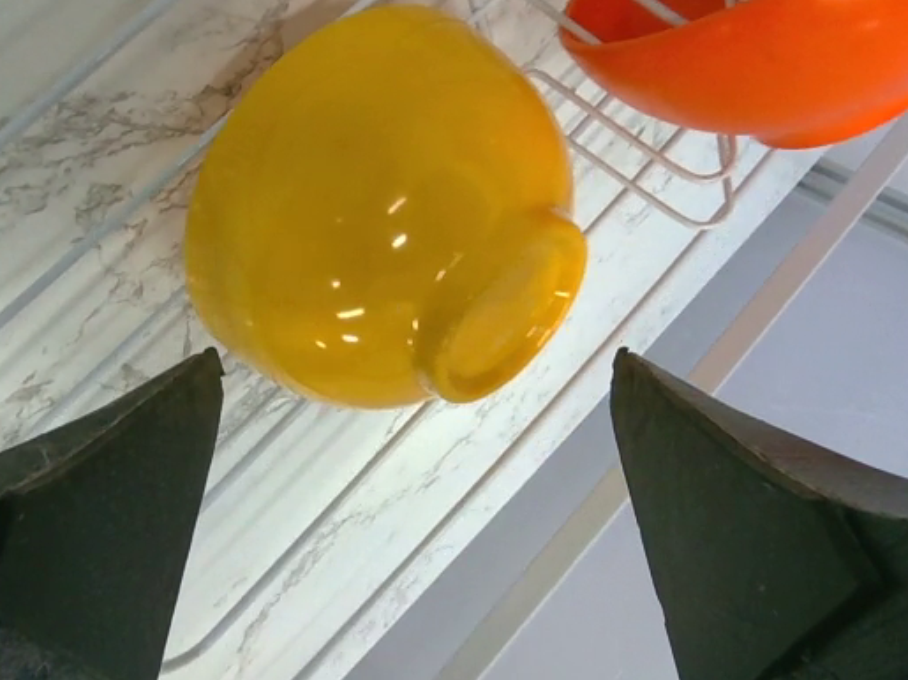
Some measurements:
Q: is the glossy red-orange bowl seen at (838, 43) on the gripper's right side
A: yep
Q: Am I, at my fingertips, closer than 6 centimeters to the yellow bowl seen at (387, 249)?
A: yep
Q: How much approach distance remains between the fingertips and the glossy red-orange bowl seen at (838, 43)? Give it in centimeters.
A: 3.8 centimeters
